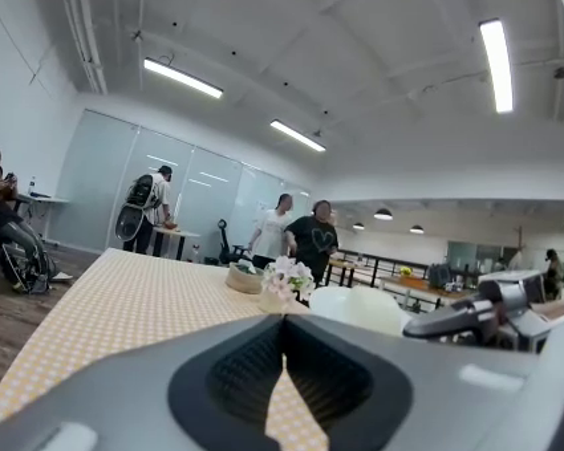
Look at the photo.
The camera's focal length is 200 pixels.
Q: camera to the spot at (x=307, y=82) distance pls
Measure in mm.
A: 3105 millimetres
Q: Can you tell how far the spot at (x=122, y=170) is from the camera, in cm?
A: 280.9 centimetres
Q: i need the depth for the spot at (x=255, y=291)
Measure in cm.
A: 81.9 centimetres
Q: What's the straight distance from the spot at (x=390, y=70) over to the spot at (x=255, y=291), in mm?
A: 3624 millimetres
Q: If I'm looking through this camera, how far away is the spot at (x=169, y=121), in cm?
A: 318.6 centimetres
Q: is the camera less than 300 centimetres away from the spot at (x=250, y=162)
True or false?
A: False
